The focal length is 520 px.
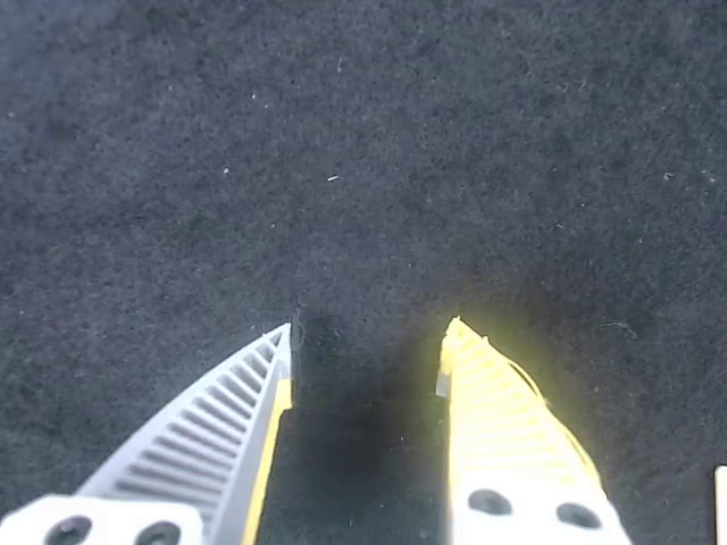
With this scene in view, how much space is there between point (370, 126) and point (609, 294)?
8.3 cm

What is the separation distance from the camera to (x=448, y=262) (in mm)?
140

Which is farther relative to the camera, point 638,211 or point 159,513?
point 638,211

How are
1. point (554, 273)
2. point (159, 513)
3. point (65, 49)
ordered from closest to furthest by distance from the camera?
point (159, 513) < point (65, 49) < point (554, 273)

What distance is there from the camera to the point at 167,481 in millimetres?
76

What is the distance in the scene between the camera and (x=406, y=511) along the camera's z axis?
15.4 centimetres

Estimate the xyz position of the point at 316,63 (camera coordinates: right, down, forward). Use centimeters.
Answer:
(-0.8, -4.9, 12.6)

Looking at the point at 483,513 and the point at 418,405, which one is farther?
the point at 418,405

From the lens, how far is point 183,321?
134 mm

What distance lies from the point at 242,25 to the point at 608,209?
0.11 metres

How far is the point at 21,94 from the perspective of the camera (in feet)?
0.39

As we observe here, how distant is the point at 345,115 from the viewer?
0.424ft

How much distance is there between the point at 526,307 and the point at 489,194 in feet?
0.11

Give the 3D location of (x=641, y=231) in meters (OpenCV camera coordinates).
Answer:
(0.082, -0.010, 0.146)

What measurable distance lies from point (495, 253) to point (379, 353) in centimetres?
4.2

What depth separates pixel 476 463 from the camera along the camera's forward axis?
8.2cm

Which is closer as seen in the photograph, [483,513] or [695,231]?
[483,513]

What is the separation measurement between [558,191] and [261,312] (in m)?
0.09

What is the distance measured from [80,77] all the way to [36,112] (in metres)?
0.01

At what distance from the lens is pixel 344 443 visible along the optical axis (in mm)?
147

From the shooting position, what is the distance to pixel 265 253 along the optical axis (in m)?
0.13

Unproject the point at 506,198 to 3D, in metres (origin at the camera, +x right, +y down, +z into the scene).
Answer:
(0.041, -0.018, 0.138)

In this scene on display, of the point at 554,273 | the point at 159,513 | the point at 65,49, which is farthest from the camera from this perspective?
the point at 554,273
